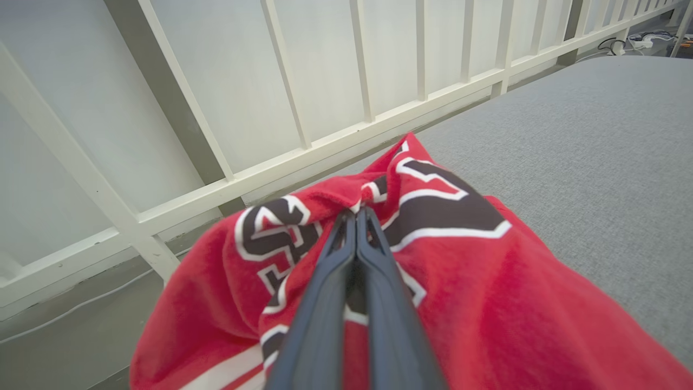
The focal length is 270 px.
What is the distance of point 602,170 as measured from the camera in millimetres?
229

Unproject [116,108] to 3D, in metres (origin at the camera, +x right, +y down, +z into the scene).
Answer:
(-0.523, -0.198, 0.580)

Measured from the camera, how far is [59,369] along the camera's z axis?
1.530 feet

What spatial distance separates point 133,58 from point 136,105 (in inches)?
4.09

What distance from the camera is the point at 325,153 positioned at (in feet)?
2.044

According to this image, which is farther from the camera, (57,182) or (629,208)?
(57,182)

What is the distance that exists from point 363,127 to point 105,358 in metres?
0.712

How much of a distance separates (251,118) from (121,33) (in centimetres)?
31.6

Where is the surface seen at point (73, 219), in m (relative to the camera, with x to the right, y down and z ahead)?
(-0.675, 0.059, 0.622)

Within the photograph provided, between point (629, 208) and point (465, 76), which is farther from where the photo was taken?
point (465, 76)

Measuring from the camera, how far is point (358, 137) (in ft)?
2.133

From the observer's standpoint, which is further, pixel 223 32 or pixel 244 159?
pixel 244 159

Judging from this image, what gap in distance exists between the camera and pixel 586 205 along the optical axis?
20.3 centimetres

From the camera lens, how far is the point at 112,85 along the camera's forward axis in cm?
55.9

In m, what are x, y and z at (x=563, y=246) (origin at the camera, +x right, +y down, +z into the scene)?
(0.150, 0.036, 0.179)

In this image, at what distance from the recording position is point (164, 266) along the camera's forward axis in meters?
0.549

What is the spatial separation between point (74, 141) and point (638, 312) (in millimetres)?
654

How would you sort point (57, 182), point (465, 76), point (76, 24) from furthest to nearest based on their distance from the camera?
point (465, 76), point (57, 182), point (76, 24)

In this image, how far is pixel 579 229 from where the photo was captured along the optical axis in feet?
0.613

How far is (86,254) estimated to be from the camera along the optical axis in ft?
1.498

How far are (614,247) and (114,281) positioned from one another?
0.901m

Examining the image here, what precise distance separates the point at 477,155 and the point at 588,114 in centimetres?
16.3

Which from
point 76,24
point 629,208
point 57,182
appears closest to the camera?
point 629,208
